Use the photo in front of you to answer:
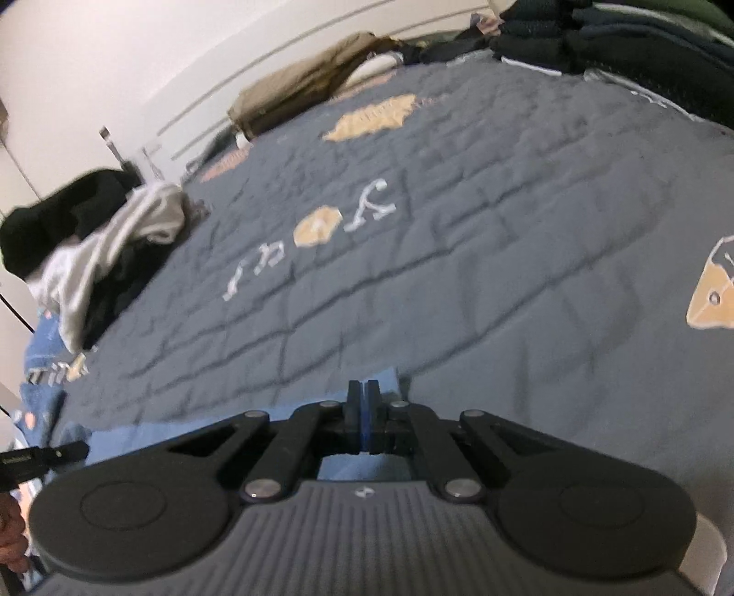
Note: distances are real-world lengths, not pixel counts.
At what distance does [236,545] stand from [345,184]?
1.322ft

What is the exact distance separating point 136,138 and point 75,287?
4.749 feet

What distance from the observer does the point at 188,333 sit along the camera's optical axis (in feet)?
1.078

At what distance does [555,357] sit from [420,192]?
213mm

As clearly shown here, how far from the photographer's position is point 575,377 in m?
0.136

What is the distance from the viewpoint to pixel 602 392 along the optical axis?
0.407 ft

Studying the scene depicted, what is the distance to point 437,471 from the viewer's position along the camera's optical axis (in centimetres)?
6.2

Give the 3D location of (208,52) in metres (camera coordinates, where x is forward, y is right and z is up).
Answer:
(1.122, -0.717, 1.185)

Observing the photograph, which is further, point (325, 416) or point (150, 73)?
point (150, 73)

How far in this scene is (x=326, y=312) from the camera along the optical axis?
254mm

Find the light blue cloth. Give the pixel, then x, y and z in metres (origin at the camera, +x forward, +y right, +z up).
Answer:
(388, 380), at (0.186, 0.014, -0.040)

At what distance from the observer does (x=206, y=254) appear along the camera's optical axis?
0.471 metres

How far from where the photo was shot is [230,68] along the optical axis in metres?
1.189

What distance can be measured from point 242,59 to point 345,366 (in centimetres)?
159.8

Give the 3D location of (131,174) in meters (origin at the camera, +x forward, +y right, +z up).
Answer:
(0.621, -0.546, 0.315)

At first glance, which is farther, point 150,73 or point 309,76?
point 150,73

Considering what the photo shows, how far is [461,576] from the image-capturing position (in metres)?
0.035

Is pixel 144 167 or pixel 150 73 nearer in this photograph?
pixel 150 73
